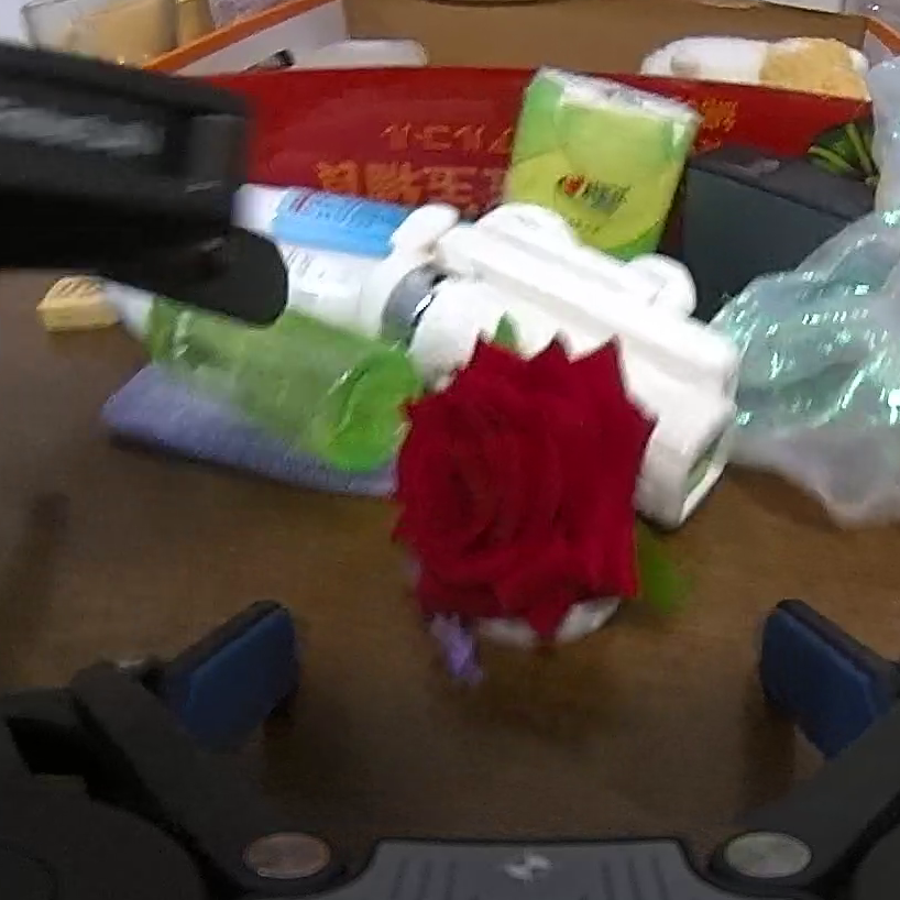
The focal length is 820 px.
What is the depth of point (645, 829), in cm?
13.0
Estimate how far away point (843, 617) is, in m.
0.17
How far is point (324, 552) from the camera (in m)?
0.18
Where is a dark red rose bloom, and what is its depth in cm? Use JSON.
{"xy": [519, 465], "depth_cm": 14.5}
